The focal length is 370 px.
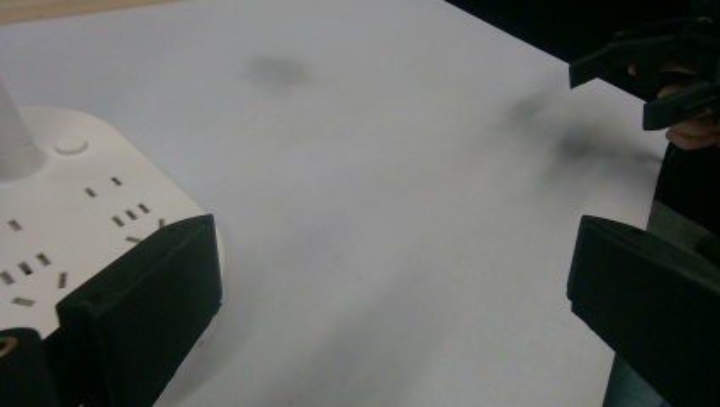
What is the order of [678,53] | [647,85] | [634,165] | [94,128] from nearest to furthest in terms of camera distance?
[94,128], [678,53], [647,85], [634,165]

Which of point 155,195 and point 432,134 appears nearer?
point 155,195

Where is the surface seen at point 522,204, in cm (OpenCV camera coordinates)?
(13.5, 0.0, 30.7)

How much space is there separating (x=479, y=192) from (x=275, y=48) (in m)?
0.247

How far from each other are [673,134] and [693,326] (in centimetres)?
35.3

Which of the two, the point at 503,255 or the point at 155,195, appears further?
the point at 503,255

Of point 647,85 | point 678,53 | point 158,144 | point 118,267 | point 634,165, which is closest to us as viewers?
point 118,267

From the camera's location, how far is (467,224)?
27.6cm

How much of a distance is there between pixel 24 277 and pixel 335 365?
141 millimetres

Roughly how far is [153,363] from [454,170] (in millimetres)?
281

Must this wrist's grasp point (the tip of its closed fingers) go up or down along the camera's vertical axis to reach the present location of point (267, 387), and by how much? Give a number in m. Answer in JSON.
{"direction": "down", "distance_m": 0.080}

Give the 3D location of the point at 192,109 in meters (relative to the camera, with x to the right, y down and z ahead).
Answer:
(-0.131, -0.074, 0.287)

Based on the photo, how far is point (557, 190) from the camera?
33.1 centimetres

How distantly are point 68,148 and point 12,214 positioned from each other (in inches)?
1.74

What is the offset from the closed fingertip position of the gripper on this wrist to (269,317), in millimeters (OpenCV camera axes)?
(-58, 54, 83)

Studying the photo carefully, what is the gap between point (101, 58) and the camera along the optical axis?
0.984 ft

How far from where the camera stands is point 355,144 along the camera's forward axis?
12.03 inches

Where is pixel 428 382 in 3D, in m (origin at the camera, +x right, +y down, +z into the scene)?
(0.036, 0.094, 0.194)

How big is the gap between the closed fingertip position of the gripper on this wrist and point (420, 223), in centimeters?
15.7

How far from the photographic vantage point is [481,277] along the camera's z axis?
0.810 ft

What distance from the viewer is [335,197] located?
10.35 inches

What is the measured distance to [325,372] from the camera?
186mm

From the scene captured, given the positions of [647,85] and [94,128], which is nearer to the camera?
[94,128]

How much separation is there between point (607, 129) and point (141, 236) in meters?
0.477

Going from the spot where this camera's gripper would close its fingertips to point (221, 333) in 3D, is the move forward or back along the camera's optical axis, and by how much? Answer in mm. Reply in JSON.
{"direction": "forward", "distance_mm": 73}

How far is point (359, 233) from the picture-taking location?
9.76 inches

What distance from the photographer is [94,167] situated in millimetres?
192
